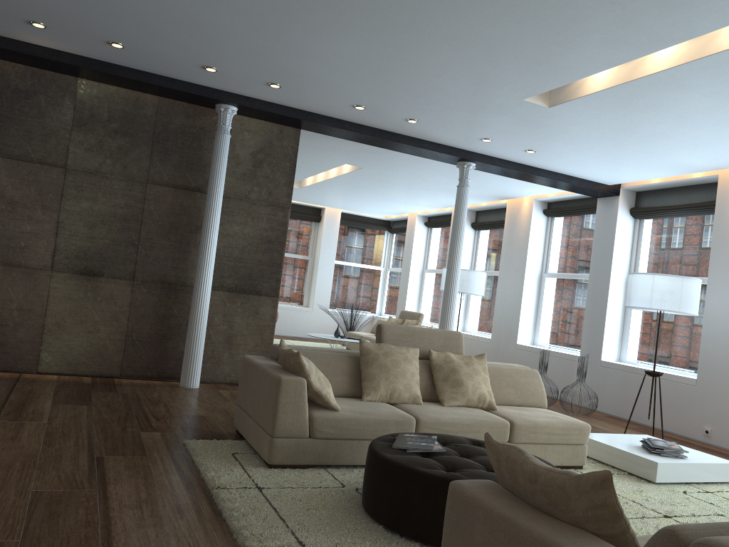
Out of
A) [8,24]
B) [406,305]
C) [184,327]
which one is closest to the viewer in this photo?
[8,24]

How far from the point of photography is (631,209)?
8.54 meters

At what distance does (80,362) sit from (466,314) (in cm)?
749

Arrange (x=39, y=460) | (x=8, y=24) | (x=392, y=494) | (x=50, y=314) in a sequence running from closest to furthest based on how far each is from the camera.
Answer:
1. (x=392, y=494)
2. (x=39, y=460)
3. (x=8, y=24)
4. (x=50, y=314)

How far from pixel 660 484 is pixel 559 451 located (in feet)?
2.54

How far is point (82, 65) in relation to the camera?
19.0 ft

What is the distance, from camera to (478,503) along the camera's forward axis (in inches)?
75.6

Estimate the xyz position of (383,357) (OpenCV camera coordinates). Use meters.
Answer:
(0.14, 0.62, 4.71)

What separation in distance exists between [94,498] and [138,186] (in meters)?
3.98

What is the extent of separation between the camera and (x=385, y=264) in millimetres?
15443

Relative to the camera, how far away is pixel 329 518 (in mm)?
3163

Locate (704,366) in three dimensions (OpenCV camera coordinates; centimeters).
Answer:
(378, 103, 703)

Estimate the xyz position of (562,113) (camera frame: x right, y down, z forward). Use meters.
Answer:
(1.79, -1.44, 5.70)

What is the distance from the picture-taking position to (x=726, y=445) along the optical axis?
6678 millimetres

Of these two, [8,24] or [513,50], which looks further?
[8,24]

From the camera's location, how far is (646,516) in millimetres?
3875

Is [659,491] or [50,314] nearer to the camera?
[659,491]

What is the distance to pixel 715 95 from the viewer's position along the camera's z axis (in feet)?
15.9

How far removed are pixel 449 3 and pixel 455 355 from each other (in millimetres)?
2638

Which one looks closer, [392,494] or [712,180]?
[392,494]

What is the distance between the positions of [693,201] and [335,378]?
5.52 metres

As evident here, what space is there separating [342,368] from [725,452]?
14.5 ft

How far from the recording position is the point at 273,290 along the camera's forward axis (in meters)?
7.00
